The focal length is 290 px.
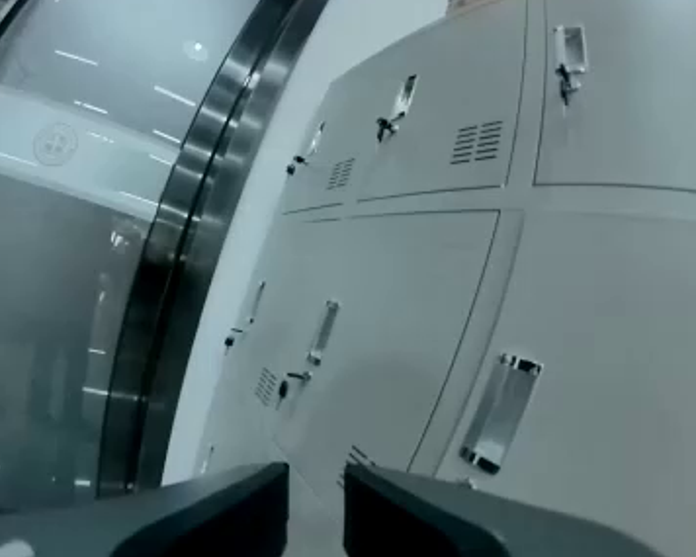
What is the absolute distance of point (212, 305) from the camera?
707 millimetres

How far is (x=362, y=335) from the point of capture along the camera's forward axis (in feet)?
1.308

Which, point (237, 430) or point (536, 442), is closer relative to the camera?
point (536, 442)

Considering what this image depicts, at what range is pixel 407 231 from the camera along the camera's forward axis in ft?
1.321

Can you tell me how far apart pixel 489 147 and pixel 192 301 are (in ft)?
2.233

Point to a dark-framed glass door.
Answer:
(42, 190)

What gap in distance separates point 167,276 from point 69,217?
0.342 metres

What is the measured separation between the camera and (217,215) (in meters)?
0.690

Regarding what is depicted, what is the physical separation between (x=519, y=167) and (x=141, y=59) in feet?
3.524

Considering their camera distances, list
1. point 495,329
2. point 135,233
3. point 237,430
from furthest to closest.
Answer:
point 135,233 > point 237,430 > point 495,329

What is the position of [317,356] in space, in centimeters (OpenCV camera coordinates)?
(-4.7, 12.3, 45.2)

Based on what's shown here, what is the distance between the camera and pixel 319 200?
613 millimetres

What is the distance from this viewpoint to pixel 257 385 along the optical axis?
55.8 centimetres

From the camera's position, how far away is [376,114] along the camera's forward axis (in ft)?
1.846

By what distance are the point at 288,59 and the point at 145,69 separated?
45.3 cm

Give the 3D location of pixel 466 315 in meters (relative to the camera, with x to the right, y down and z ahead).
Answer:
(0.124, 0.037, 0.300)

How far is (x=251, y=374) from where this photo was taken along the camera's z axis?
59.4 centimetres

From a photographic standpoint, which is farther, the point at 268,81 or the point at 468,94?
the point at 268,81
